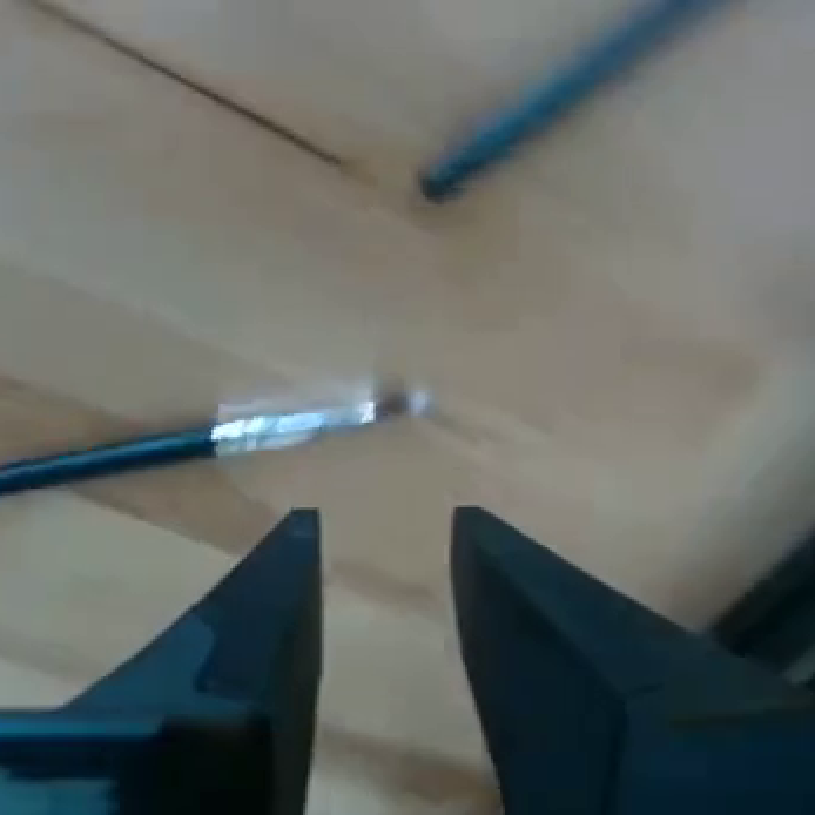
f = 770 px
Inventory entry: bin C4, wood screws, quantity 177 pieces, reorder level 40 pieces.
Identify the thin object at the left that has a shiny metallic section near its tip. It looks like a slim paintbrush.
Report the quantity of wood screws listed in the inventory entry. The entry lists 177 pieces of wood screws.
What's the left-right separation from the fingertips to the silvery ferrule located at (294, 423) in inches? Left: 0.7 in.
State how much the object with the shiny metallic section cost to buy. The photo can't show what it cost, so I can't tell.
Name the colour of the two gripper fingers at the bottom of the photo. The gripper fingers are a dark, nearly black colour.
